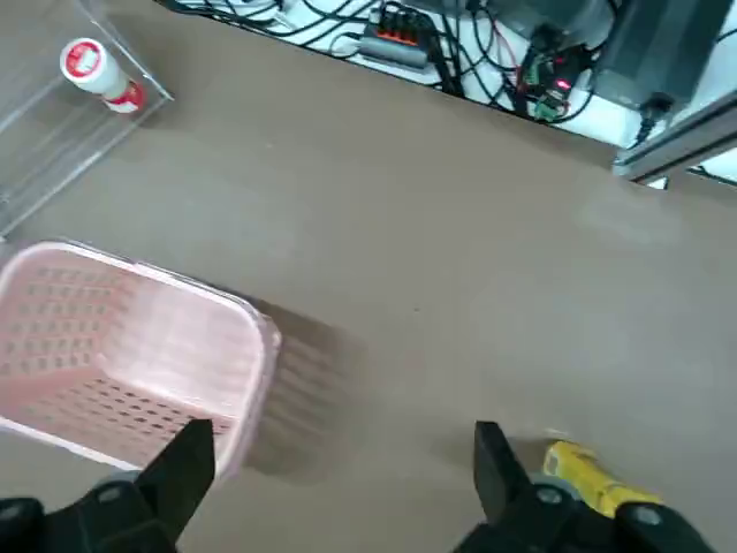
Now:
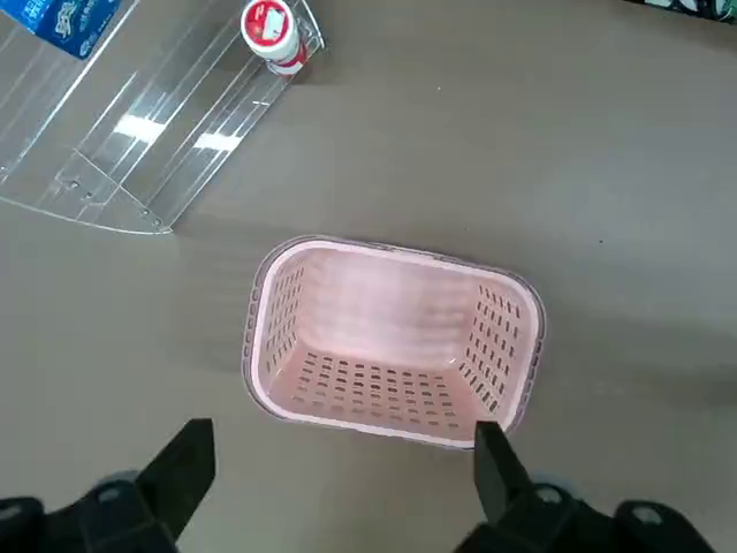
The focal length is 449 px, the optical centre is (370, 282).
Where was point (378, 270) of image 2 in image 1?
[186, 305]
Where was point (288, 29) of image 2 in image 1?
[99, 66]
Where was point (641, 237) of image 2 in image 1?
[458, 311]
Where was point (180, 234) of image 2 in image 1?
[10, 244]
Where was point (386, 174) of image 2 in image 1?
[210, 216]
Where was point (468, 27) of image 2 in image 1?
[301, 97]
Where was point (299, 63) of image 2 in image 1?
[132, 104]
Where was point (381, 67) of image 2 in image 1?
[220, 122]
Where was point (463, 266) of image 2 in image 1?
[198, 288]
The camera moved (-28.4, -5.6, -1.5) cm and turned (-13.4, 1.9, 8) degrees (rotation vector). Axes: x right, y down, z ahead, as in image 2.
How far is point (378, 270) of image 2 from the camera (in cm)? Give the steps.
Match in image 1: (186, 305)
Lens distortion: small
Without the rotation = (186, 305) rotated by (13.4, -1.9, -8) degrees = (164, 226)
Parallax in x = 164 - 378 = -214 px
Pixels from centre = 164 - 370 = -206 px
Depth = (focal length × move right - pixels from centre × move ahead) / parallax = (449 × (-28.4) - (-206) × (-1.5)) / (-214) = (-12751.6 - 309) / (-214) = -13060.6 / (-214) = 61.0 cm
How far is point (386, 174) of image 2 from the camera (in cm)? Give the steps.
Match in image 1: (210, 216)
Lens distortion: small
Without the rotation = (210, 216) rotated by (13.4, -1.9, -8) degrees = (167, 128)
Parallax in x = 167 - 386 = -219 px
Pixels from centre = 167 - 370 = -203 px
Depth = (focal length × move right - pixels from centre × move ahead) / parallax = (449 × (-28.4) - (-203) × (-1.5)) / (-219) = (-12751.6 - 304.5) / (-219) = -13056.1 / (-219) = 59.6 cm
